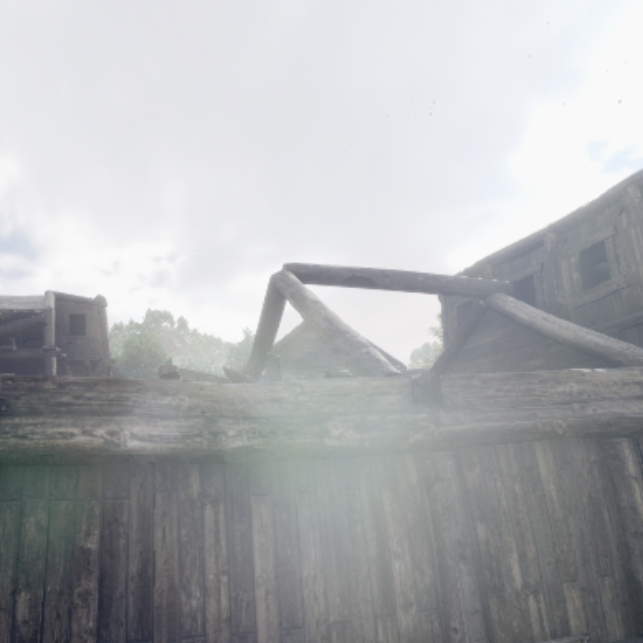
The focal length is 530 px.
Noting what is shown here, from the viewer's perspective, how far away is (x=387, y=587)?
530cm

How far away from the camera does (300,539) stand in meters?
5.16

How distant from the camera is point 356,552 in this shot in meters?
5.30

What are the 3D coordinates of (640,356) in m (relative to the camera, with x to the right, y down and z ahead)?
(4.72, 0.60, 8.85)

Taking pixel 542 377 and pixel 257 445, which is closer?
pixel 257 445

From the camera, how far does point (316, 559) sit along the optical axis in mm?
5150

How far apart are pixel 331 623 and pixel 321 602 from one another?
22cm

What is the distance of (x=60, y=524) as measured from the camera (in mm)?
4383

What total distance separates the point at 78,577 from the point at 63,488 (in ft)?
2.64

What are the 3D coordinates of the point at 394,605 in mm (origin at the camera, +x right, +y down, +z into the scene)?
(709, 2884, 5271)

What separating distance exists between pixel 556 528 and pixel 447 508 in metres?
1.41

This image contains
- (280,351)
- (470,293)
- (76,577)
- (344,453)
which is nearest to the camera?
(76,577)

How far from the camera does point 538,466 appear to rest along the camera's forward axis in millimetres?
6364

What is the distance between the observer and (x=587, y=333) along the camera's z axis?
32.6 ft

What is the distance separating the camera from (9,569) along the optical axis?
4.11 meters

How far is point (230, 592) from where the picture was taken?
4.76m

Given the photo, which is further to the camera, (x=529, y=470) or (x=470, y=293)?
(x=470, y=293)

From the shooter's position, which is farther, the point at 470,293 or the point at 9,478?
the point at 470,293

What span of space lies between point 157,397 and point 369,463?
2.35 meters

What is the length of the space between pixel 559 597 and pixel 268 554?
130 inches

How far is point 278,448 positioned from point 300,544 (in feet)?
3.19

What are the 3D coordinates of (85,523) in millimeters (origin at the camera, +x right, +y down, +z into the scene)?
(-2159, 1851, 4417)

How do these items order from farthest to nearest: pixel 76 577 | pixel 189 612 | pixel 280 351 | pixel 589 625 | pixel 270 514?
pixel 280 351 → pixel 589 625 → pixel 270 514 → pixel 189 612 → pixel 76 577
